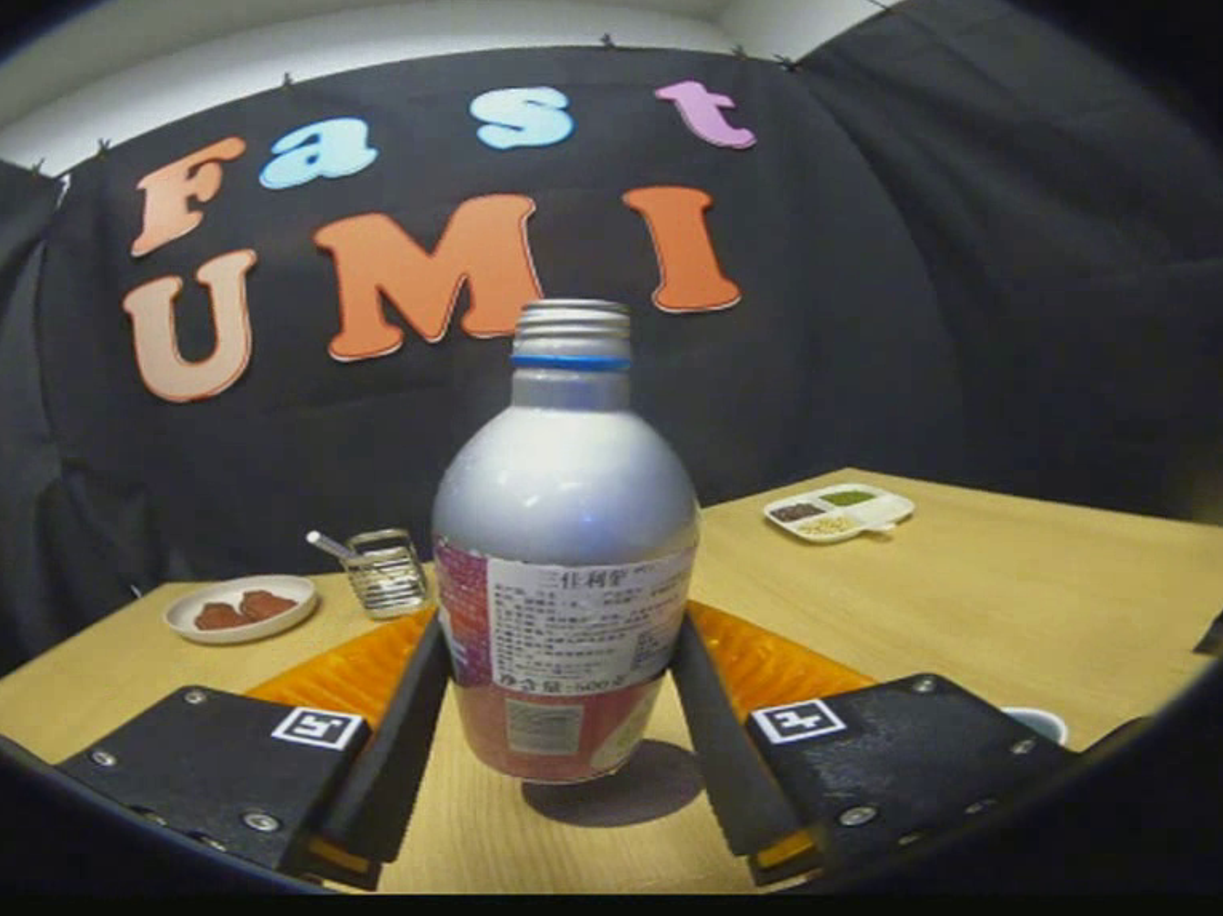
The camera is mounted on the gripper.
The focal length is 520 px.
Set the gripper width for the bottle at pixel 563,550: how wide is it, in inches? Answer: 2.4 inches
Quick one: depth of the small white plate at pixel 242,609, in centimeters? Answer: Roughly 60.2 centimeters.
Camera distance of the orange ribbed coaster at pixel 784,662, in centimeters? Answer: Close to 9.9 centimeters.
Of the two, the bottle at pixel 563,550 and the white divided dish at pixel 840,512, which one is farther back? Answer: The white divided dish, I'd say.
